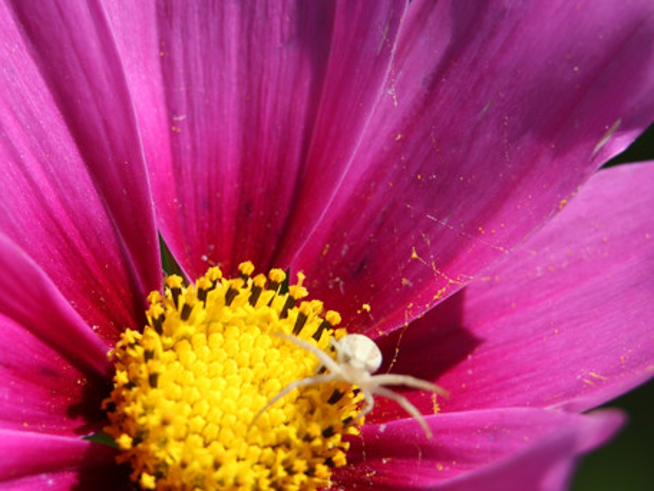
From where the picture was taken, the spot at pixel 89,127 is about 0.087 meters away.
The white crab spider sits 0.086 meters from the camera.
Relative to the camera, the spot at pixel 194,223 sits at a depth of 0.094 meters.
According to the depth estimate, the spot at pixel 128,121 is 0.086 meters from the camera.
